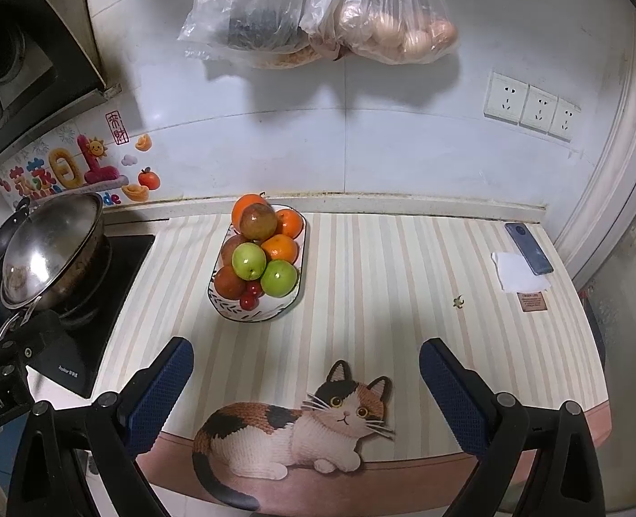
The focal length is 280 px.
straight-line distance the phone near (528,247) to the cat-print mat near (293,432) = 24.4 inches.
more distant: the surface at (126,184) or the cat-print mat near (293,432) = The surface at (126,184).
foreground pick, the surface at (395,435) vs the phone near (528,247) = The surface at (395,435).
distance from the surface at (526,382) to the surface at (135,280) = 30.5 inches.
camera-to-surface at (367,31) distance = 10.4 inches.
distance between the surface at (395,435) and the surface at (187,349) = 13.2 inches.
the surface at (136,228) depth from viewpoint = 24.1 inches.
